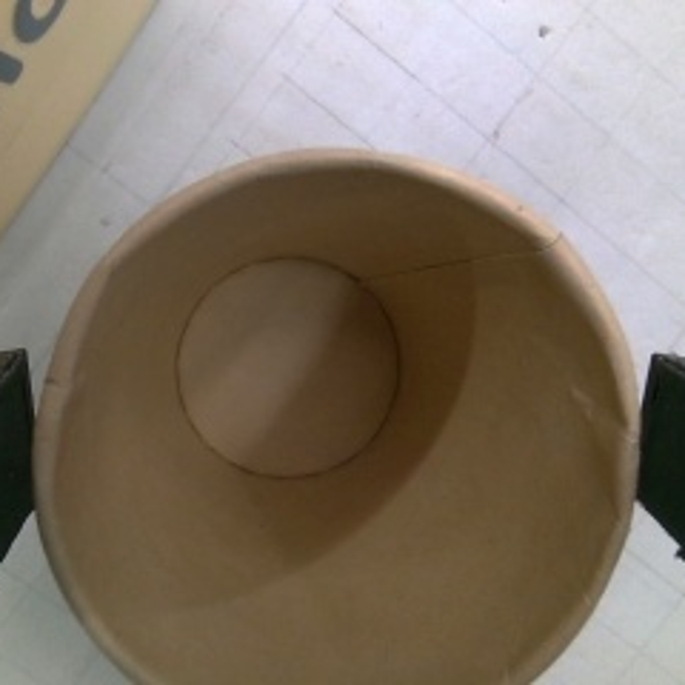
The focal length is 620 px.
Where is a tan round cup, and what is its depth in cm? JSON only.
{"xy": [335, 426], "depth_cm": 15.4}
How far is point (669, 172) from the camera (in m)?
0.16
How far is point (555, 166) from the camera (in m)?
0.15
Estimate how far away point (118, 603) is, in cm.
7.8
